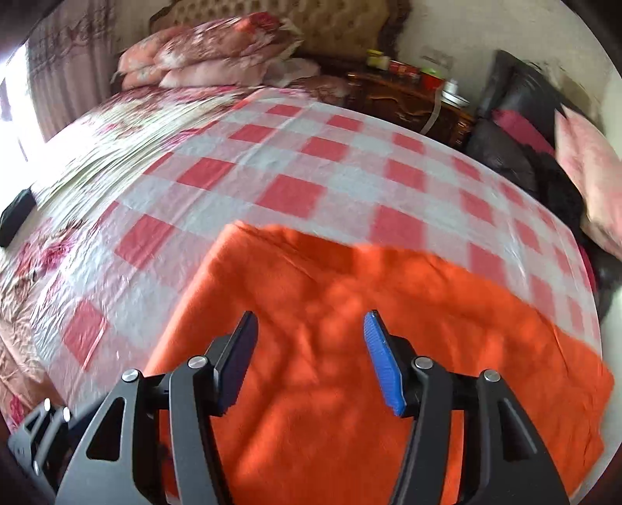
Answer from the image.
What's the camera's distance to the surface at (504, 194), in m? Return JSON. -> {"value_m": 0.31}
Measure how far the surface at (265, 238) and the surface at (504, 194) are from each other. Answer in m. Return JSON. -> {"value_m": 0.41}
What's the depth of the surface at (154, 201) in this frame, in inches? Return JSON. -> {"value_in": 9}
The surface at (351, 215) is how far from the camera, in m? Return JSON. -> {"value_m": 0.23}
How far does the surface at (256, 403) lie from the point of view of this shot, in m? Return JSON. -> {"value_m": 0.13}
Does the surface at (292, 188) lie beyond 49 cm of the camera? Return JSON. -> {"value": false}
